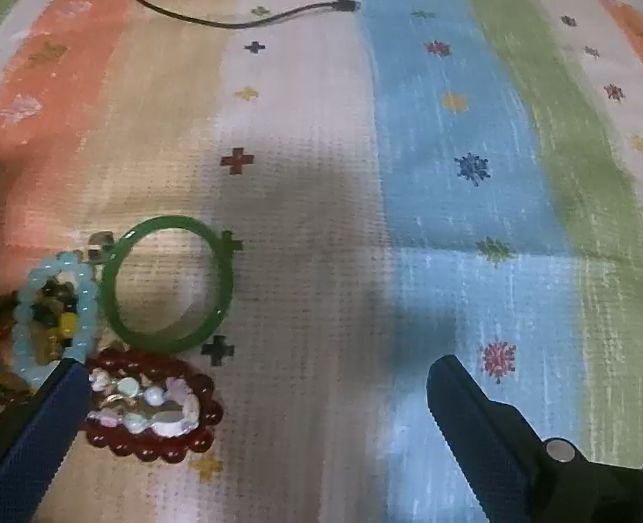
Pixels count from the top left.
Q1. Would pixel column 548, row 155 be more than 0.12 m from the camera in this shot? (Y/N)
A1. Y

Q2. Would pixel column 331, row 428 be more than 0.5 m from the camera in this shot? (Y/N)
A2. N

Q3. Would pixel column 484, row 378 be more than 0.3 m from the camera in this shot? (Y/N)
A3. N

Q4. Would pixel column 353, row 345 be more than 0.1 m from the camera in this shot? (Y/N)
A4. Y

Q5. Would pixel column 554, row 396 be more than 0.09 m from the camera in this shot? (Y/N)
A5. Y

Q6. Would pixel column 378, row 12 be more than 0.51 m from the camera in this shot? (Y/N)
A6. N

